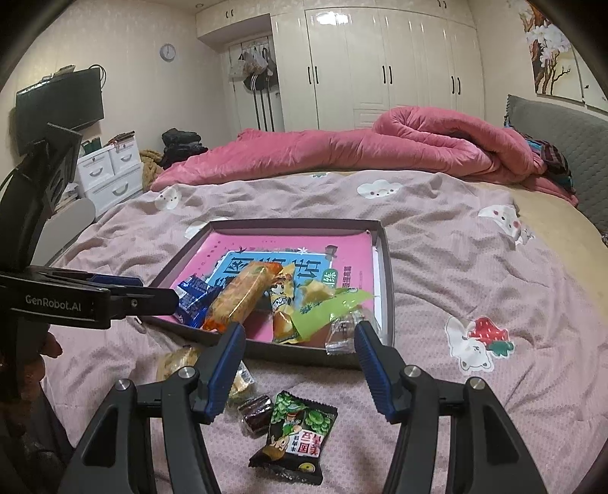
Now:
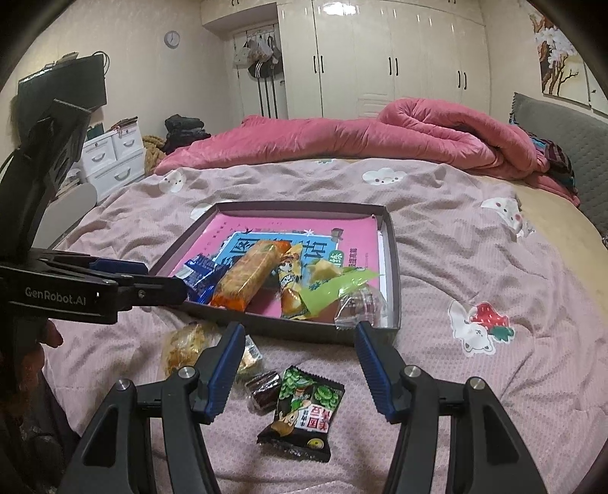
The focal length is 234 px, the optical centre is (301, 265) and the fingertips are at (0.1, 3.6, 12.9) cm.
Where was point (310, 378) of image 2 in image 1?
[302, 403]
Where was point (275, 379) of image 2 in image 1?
[267, 404]
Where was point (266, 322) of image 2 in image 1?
[257, 346]
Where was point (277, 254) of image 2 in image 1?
[268, 276]
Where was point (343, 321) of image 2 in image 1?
[334, 346]
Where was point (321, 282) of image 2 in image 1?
[312, 305]
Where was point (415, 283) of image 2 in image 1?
[410, 301]
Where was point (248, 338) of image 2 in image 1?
[240, 362]
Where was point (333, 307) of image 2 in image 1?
[324, 331]
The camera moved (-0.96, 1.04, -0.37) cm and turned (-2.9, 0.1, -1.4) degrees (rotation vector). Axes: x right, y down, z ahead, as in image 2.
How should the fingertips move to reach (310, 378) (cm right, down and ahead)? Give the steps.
In image 1: (302, 403)
Lens distortion: too large to triangulate
Depth: about 16.7 cm
Right of the camera: about 0.7 cm
Down from the camera: about 8.8 cm
From the fingertips = (right, down, depth) - fingertips = (0.7, 8.8, 16.7) - (0.1, 3.6, 12.9) = (0.6, 5.2, 3.8) cm
Would closing now pinch that exact spot? no
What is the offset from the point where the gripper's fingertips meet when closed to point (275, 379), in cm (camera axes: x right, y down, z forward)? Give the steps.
In image 1: (267, 404)
Lens distortion: too large to triangulate
Depth: about 17.0 cm
Right of the camera: about -2.1 cm
Down from the camera: about 9.1 cm
From the fingertips = (right, down, depth) - fingertips = (-2.1, 9.1, 17.0) - (0.1, 3.6, 12.9) = (-2.2, 5.5, 4.1) cm
Would closing now pinch that exact spot? no
